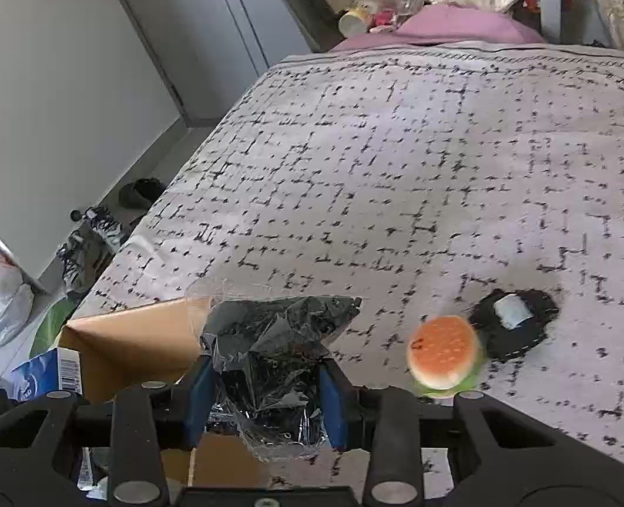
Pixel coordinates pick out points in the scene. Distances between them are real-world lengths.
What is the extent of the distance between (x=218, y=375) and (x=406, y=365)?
213mm

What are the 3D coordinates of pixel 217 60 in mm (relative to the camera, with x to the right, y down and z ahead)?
(-336, -716, 1480)

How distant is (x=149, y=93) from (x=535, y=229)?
64.12 inches

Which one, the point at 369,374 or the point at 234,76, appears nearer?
the point at 369,374

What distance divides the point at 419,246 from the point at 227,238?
21.2cm

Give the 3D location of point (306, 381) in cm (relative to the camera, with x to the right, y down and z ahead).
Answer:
(-0.1, 3.9, 13.0)

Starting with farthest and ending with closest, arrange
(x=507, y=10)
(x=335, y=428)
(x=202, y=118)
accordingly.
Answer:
(x=202, y=118), (x=507, y=10), (x=335, y=428)

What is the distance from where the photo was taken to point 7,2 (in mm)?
974

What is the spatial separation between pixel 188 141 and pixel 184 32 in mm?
456

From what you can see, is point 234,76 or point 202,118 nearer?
point 234,76

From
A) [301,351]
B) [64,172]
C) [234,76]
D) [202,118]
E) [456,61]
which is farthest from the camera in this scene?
[202,118]

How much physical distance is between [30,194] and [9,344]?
1.684ft

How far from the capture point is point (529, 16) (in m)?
0.714

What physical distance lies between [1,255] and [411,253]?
1347 millimetres

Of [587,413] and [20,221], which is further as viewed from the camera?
[20,221]

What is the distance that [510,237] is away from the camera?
1.142ft

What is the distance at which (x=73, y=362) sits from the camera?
0.640ft

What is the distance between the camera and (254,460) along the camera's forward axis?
0.272 metres

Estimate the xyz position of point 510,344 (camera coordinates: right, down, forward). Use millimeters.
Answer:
(137, 61, 274)

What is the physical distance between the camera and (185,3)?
1320 millimetres

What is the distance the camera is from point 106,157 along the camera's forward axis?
1467mm

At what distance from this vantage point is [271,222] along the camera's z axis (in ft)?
1.554

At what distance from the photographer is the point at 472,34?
2.134 feet
